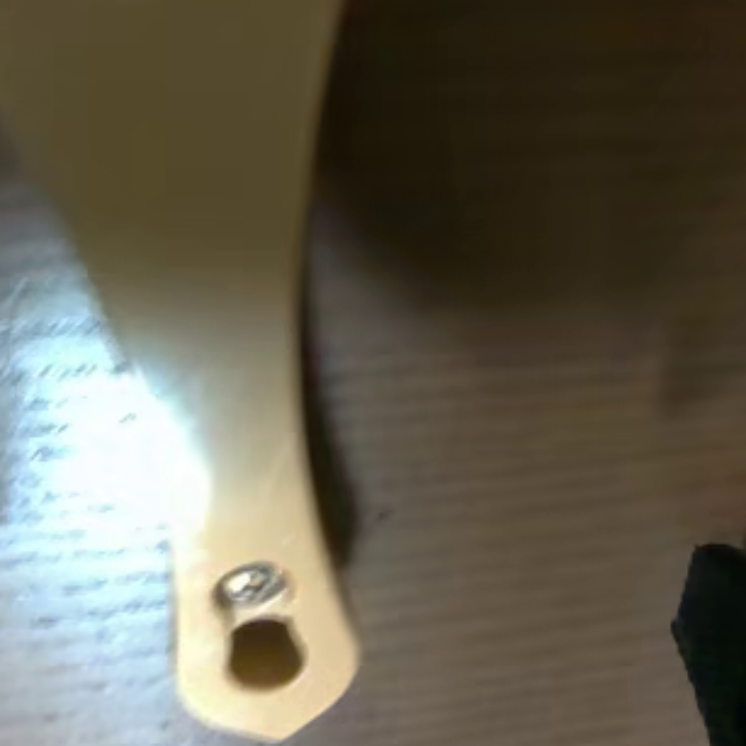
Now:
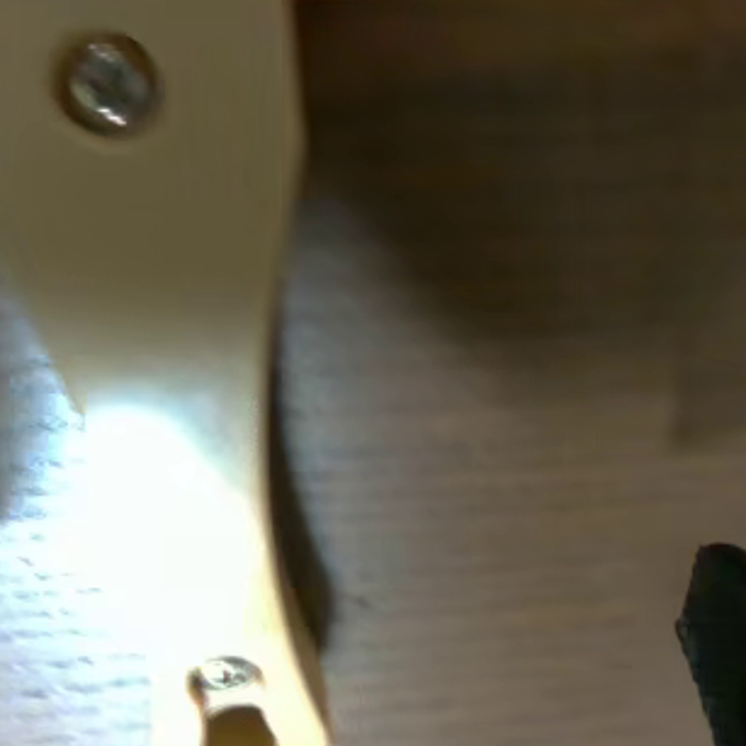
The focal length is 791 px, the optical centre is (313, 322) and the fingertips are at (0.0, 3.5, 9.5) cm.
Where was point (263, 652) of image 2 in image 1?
[292, 559]
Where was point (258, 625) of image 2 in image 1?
[287, 530]
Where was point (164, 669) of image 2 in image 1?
[189, 586]
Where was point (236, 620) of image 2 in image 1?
[263, 524]
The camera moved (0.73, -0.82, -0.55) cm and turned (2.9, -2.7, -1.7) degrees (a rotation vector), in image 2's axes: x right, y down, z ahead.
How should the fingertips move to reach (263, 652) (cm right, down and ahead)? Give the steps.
Same point in image 1: (292, 559)
Lens distortion: small
With the camera's turn undone = (292, 559) rotated by (-2.9, 2.7, 1.7) degrees = (322, 603)
Shift in x = 322 - 263 = 59 px
Pixels from centre = 322 - 313 = 9 px
Depth = (focal length · move right - pixels from centre · move ahead) / shift = (791 · 0.73 - 9 · (-0.55)) / 59 = (577.43 - (-4.95)) / 59 = 582.38 / 59 = 9.9 cm
Right of the camera = (x - centre x) · depth / focal length = (263 - 313) · 9.9 / 791 = -0.6 cm
Down from the camera = (y - centre y) · depth / focal length = (652 - 322) · 9.9 / 791 = 4.1 cm
Offset = (right, down, depth) - fingertips = (-0.6, 4.1, 9.9) - (0.0, 3.5, 9.5) = (-0.6, 0.6, 0.4) cm
Between the fingers? yes
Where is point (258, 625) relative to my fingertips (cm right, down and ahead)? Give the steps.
Same point in image 1: (287, 530)
Lens distortion: small
With the camera's turn undone = (287, 530) rotated by (-2.9, 2.7, 1.7) degrees = (317, 573)
Shift in x = 317 - 258 = 59 px
Pixels from centre = 317 - 313 = 4 px
Depth = (focal length · move right - pixels from centre · move ahead) / shift = (791 · 0.73 - 4 · (-0.55)) / 59 = (577.43 - (-2.2)) / 59 = 579.63 / 59 = 9.8 cm
Right of the camera = (x - centre x) · depth / focal length = (258 - 313) · 9.8 / 791 = -0.7 cm
Down from the camera = (y - centre y) · depth / focal length = (625 - 322) · 9.8 / 791 = 3.8 cm
Offset = (right, down, depth) - fingertips = (-0.7, 3.8, 9.8) - (0.0, 3.5, 9.5) = (-0.7, 0.3, 0.3) cm
Between the fingers? yes
